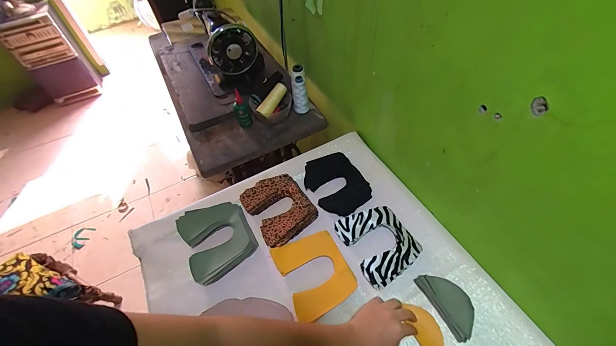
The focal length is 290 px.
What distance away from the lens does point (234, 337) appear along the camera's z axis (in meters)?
0.362

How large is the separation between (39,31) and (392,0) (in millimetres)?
2600

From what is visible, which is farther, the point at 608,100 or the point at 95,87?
the point at 95,87

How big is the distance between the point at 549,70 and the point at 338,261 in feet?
1.424

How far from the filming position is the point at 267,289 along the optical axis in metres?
0.572

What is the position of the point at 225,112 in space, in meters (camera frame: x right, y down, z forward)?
(-0.258, -0.190, 0.908)

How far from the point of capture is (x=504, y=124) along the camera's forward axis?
407 mm

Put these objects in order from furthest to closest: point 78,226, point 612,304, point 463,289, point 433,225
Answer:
point 78,226 → point 433,225 → point 463,289 → point 612,304

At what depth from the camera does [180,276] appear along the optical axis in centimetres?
60.4

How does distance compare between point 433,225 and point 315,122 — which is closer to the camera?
point 433,225

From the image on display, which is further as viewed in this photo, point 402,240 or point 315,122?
point 315,122

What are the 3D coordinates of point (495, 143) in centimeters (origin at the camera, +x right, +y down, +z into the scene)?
(27.6, -4.4, 42.8)

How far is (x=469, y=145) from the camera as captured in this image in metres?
0.475

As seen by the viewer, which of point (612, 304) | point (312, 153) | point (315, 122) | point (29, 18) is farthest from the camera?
point (29, 18)

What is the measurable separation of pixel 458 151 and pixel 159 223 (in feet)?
2.126

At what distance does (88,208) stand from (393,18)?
192.0cm

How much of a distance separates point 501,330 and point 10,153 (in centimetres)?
294.1

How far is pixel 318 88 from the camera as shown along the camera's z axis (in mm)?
1006

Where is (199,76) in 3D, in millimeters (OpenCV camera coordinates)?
(-373, -332, 1002)

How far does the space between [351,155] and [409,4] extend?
1.209ft

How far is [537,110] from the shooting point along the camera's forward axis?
1.190 ft

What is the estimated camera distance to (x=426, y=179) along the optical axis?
0.621 metres

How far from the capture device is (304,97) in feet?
2.800
